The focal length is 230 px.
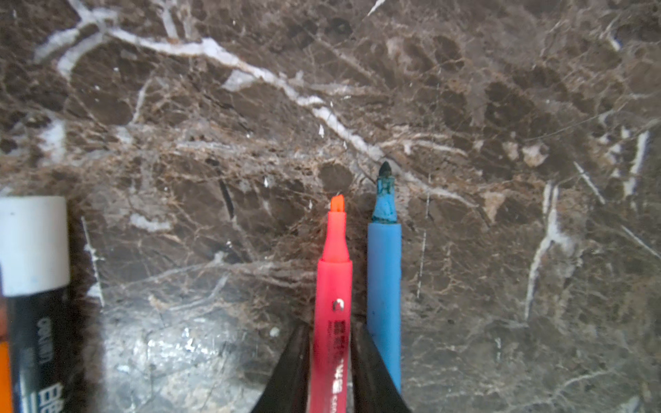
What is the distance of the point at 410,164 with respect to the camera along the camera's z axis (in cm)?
11.5

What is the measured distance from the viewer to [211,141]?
3.95 inches

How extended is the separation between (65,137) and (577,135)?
24.9 centimetres

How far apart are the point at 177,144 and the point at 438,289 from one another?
13.7 cm

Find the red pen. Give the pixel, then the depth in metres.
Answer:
[332,285], 0.091 metres

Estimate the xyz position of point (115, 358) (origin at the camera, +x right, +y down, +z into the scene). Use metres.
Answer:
(-0.087, 0.058, 0.094)

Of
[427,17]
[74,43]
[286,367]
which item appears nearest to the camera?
[286,367]

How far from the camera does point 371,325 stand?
0.101m

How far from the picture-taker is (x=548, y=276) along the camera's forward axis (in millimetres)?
127

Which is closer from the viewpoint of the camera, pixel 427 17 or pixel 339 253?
pixel 339 253

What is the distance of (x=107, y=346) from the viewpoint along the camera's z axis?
0.094m

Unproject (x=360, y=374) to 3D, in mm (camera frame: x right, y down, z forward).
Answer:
(9, 47, 69)

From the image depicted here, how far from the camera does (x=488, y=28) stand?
0.122 m

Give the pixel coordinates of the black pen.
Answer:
(35, 339)

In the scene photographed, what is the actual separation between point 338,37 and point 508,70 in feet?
0.305

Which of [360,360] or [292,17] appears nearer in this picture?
[360,360]

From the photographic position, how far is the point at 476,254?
4.73 inches

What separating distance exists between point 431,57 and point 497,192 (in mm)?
73

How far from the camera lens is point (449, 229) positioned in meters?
0.118
